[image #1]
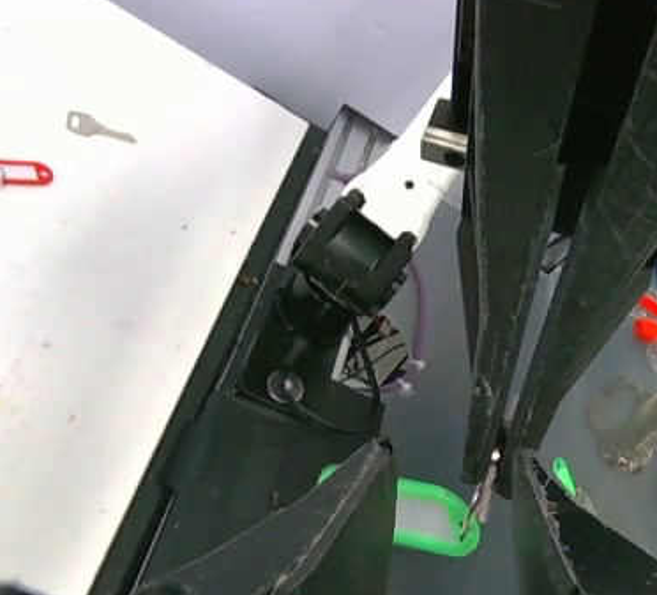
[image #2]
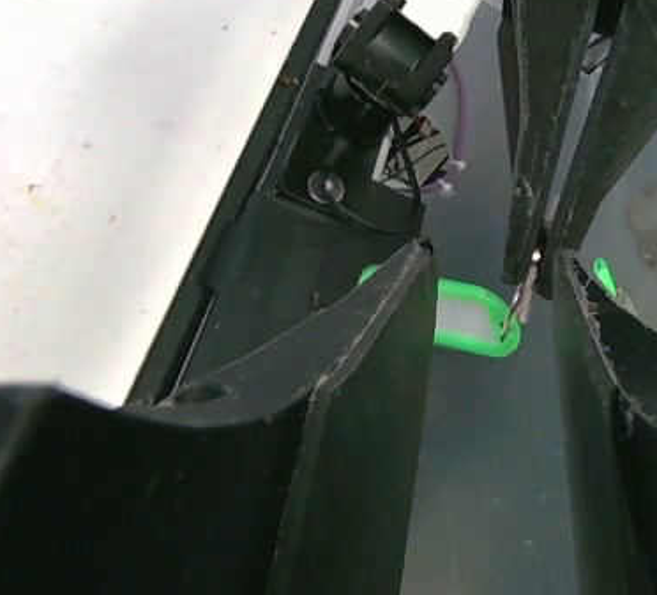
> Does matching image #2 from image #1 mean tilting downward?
Yes.
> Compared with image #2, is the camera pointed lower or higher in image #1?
Higher.
